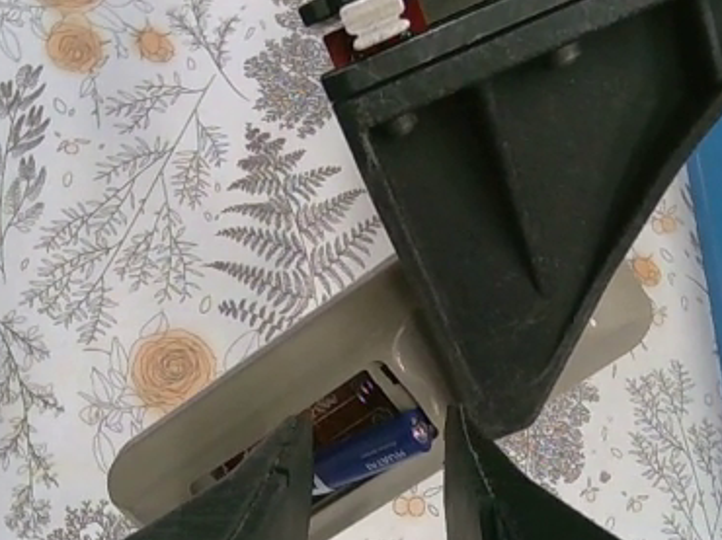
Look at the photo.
Q: With a tolerance of 5 centimeters, is the gripper pointed at the blue-purple battery?
A: Yes
Q: How far must you still advance to be level with the blue-purple battery? In centimetres, please.
A: 1 centimeter
